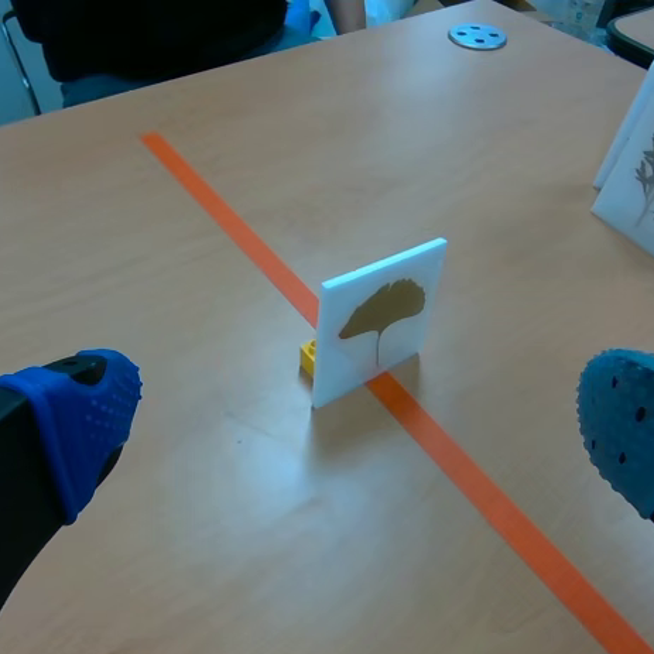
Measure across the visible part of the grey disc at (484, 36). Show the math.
Actual size ≈ 7.7 cm
Edge pixels: (449, 36), (506, 36)
Size in the image = 506 - 449 = 57 px
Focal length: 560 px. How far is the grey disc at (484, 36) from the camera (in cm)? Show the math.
Depth = focal length · actual size / size in the image = 560 · 7.7 / 57 = 75.6 cm
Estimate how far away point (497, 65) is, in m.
0.689
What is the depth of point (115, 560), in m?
0.297
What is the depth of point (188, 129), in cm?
56.9
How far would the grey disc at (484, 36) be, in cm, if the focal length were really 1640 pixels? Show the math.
Depth = focal length · actual size / size in the image = 1640 · 7.7 / 57 = 221.5 cm
